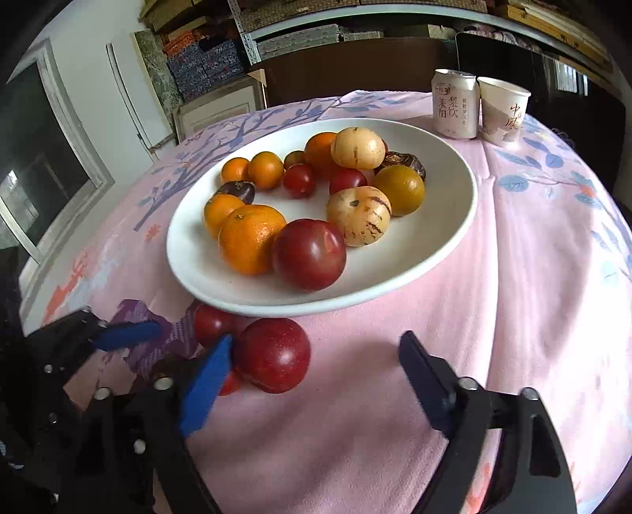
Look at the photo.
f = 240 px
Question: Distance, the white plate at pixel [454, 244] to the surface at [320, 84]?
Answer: 1095 mm

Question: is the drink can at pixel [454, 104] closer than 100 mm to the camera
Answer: No

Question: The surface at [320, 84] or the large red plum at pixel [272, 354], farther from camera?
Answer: The surface at [320, 84]

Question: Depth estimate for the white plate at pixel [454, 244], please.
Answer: 107 mm

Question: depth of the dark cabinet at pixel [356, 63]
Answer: 732 mm

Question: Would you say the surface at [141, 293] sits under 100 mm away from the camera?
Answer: No

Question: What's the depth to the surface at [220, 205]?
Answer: 165 mm

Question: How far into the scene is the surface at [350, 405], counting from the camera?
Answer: 106 mm

